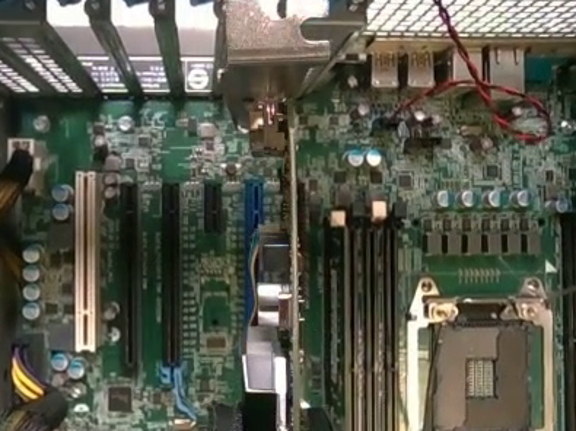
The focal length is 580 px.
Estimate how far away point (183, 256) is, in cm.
28.7
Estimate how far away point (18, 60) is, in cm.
22.0
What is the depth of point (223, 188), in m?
0.29
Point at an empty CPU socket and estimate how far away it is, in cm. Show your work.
Position in the image: (483, 374)
Edges: (430, 377), (529, 381)
Span in the image = sqrt((529 - 430)^2 + (381 - 377)^2) = 99 px
Physical span ≈ 5.2 cm
Depth = focal length * physical span / span in the image = 580 * 5.2 / 99 = 30.5 cm
